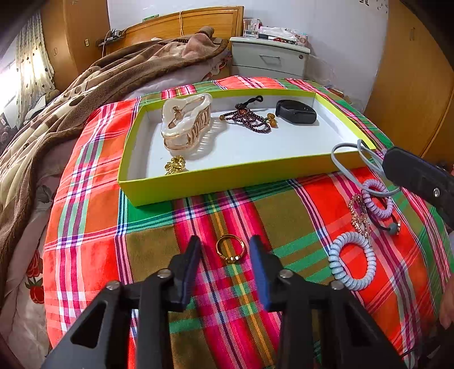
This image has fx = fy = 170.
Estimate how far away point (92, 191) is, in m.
0.154
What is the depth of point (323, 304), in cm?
6.1
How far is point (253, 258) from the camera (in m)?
0.105
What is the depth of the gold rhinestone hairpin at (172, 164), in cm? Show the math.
Physical size ≈ 2.1 cm
Edge pixels: (164, 166), (185, 162)
Apparent size = √((185 − 164)² + (166 − 162)²) = 21 px
Distance from the camera = focal length × physical size ÷ apparent size = 170 × 2.1 ÷ 21 = 17.0 cm
